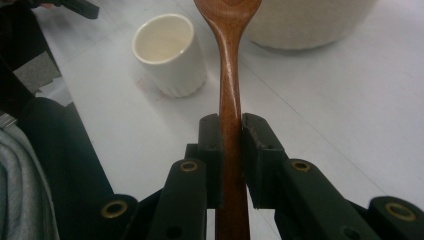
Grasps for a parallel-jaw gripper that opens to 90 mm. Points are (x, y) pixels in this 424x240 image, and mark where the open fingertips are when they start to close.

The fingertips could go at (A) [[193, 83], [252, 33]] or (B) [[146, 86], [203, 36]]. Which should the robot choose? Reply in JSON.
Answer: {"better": "B", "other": "slips"}

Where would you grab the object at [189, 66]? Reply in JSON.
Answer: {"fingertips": [[138, 76], [207, 39]]}

